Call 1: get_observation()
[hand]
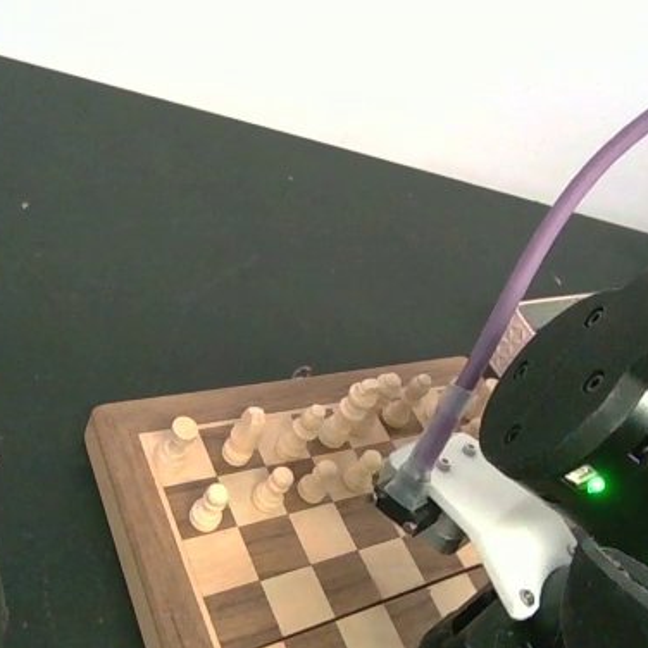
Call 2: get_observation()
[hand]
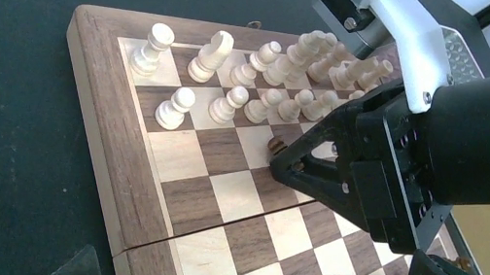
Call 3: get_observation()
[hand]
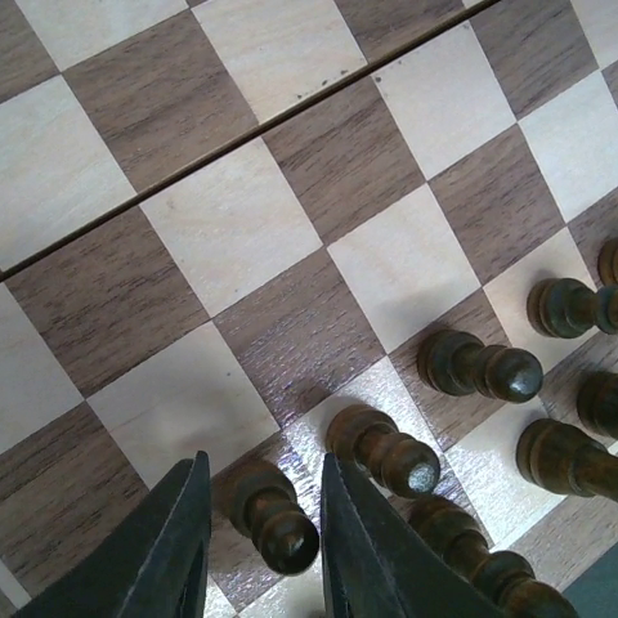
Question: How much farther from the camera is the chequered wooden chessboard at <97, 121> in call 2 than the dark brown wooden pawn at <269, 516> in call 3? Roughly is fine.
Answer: 10 cm

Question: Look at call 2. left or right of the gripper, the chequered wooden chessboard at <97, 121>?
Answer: left

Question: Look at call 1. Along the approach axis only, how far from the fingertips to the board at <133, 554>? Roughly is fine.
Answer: 17 cm

